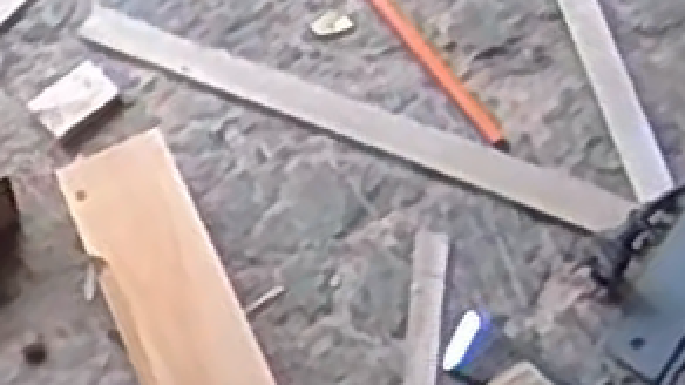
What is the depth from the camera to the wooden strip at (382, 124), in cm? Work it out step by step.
Edge pixels: (88, 20), (622, 221)
Physical size across the view: about 38.7 cm
Size in pixels = sqrt((622 - 88)^2 + (221 - 20)^2) = 571 px
Focal length: about 1530 px
Distance = focal length * physical size / size in pixels = 1530 * 38.7 / 571 = 103.7 cm
